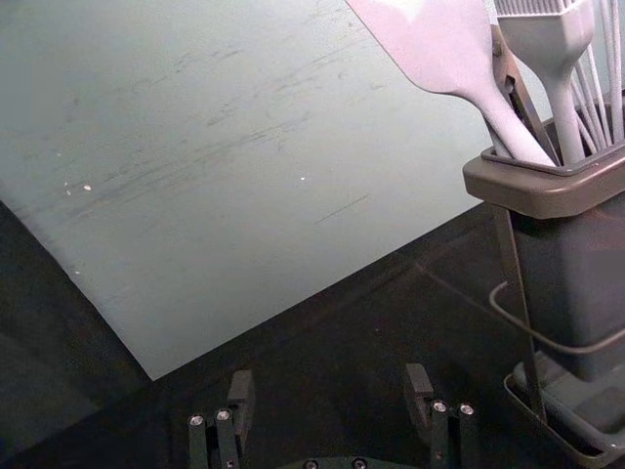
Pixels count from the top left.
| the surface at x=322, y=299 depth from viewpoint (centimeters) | 44.6 |
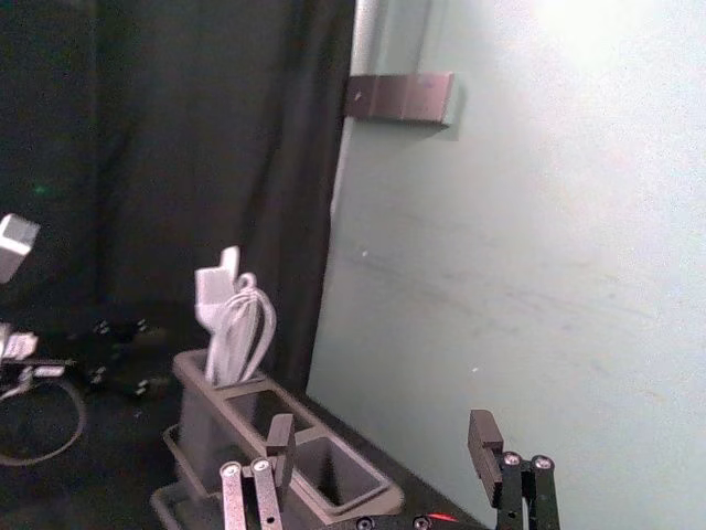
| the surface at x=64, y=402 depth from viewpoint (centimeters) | 54.3 |
